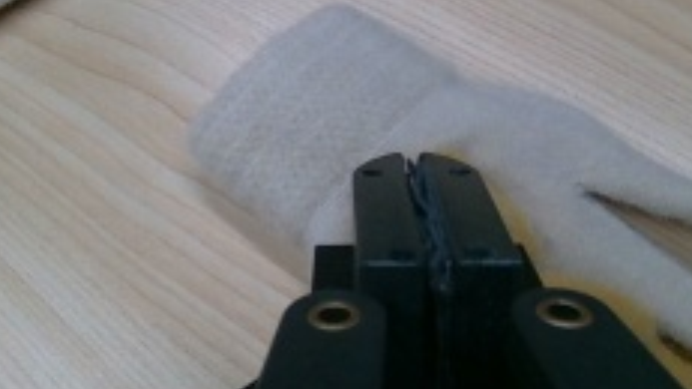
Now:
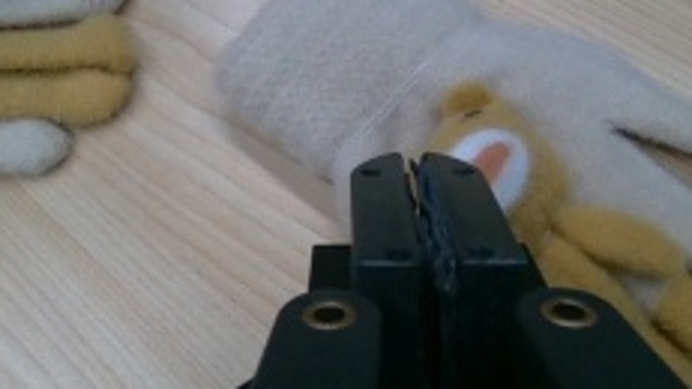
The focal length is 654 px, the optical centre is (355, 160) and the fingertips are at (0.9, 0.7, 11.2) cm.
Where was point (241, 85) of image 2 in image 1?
[214, 151]
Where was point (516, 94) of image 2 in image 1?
[487, 159]
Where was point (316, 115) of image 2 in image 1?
[288, 182]
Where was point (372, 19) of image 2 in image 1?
[345, 84]
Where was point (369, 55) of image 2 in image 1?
[342, 121]
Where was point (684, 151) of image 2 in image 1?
[656, 214]
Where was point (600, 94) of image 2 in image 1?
[572, 157]
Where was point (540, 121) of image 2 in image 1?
[511, 186]
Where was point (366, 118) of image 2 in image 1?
[338, 185]
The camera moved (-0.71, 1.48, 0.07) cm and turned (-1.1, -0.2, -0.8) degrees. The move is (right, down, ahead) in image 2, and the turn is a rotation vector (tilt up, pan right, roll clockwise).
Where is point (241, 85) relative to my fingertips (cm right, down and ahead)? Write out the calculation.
Same point in image 1: (214, 151)
Lens distortion: small
With the camera's turn undone = (214, 151) rotated by (1.1, 0.2, 0.8) degrees = (217, 136)
Disparity in y = 136 - 85 = 51 px
Pixels from centre = 136 - 160 = -24 px
Depth = (focal length × move down - pixels from centre × move ahead) / disparity = (654 × 1.48 - (-24) × 0.07) / 51 = (967.92 - (-1.68)) / 51 = 969.6 / 51 = 19.0 cm
Right of the camera = (x - centre x) × depth / focal length = (241 - 355) × 19.0 / 654 = -3.3 cm
Down from the camera = (y - centre y) × depth / focal length = (85 - 160) × 19.0 / 654 = -2.2 cm
From the fingertips = (right, down, depth) - fingertips = (-3.3, -2.2, 19.0) - (0.9, 0.7, 11.2) = (-4.2, -2.9, 7.8) cm
Between the fingers? no
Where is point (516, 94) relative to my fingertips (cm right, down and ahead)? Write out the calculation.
Same point in image 1: (487, 159)
Lens distortion: small
With the camera's turn undone = (487, 159) rotated by (1.1, 0.2, 0.8) degrees = (489, 148)
Disparity in y = 148 - 94 = 54 px
Pixels from centre = 148 - 160 = -12 px
Depth = (focal length × move down - pixels from centre × move ahead) / disparity = (654 × 1.48 - (-12) × 0.07) / 54 = (967.92 - (-0.84)) / 54 = 968.76 / 54 = 17.9 cm
Right of the camera = (x - centre x) × depth / focal length = (516 - 355) × 17.9 / 654 = 4.4 cm
Down from the camera = (y - centre y) × depth / focal length = (94 - 160) × 17.9 / 654 = -1.8 cm
From the fingertips = (right, down, depth) - fingertips = (4.4, -1.8, 17.9) - (0.9, 0.7, 11.2) = (3.5, -2.5, 6.7) cm
Between the fingers? no
